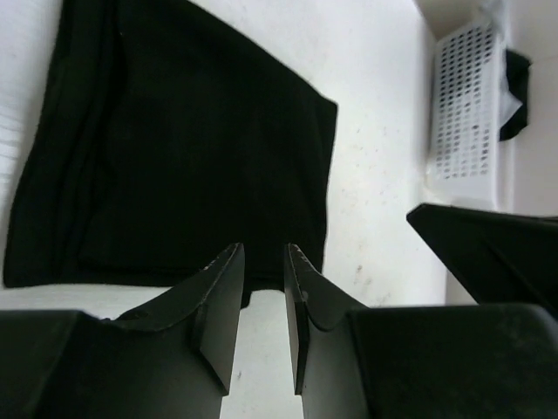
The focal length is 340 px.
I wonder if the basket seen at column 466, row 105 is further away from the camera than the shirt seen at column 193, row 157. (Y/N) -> Y
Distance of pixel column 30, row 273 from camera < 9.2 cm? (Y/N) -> N
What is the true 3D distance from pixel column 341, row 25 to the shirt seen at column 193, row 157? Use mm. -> 253 mm
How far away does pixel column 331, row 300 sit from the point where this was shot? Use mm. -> 84 mm
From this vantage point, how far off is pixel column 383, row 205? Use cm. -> 44.3 cm
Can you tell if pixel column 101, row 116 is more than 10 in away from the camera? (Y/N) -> N
